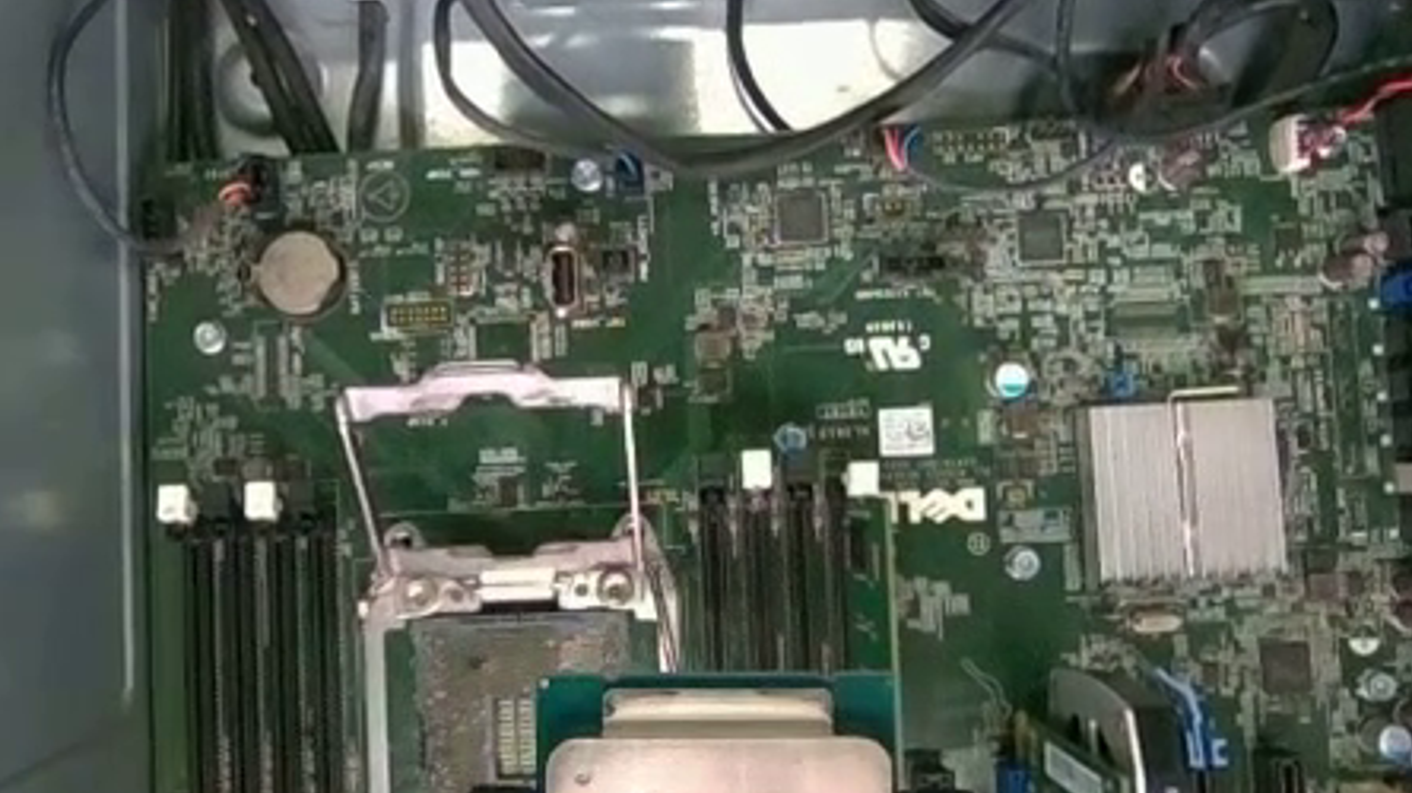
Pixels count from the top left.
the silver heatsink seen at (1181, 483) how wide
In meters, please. The silver heatsink seen at (1181, 483) measures 0.045 meters across.
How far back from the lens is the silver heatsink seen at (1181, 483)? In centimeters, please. From the viewpoint of this photo, the silver heatsink seen at (1181, 483) is 29.2 centimeters away.
